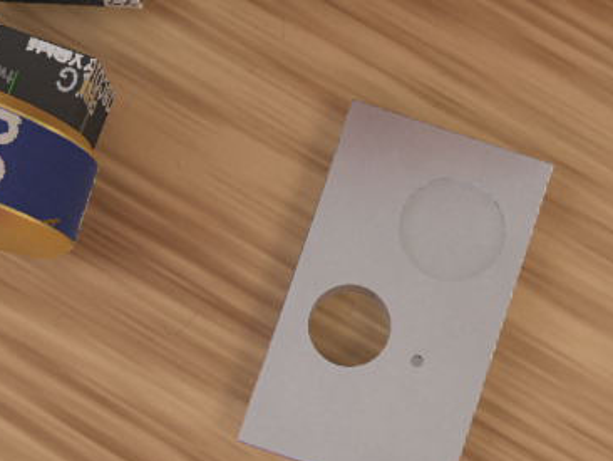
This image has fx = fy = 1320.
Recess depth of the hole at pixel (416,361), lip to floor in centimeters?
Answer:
About 0.4 cm.
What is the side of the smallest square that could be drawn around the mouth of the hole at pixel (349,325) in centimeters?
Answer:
About 2.6 cm.
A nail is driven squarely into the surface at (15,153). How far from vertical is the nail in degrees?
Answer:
About 40 deg.
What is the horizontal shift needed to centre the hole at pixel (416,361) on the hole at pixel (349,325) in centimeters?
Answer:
About 2.4 cm.
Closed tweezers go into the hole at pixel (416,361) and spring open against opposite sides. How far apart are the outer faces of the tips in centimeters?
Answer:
About 0.4 cm.
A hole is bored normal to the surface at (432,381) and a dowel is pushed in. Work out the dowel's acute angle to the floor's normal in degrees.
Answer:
About 0 deg.
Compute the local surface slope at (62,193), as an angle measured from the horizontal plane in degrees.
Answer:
About 70 deg.
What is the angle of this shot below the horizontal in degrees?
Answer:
About 78 deg.
